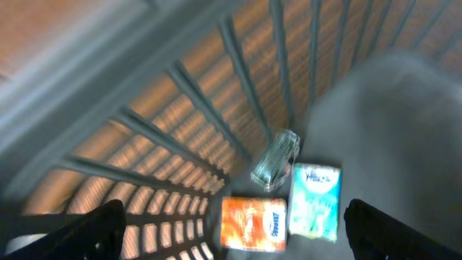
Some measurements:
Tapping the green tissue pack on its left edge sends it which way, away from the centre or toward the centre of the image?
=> Away from the centre
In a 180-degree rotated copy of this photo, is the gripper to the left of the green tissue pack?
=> No
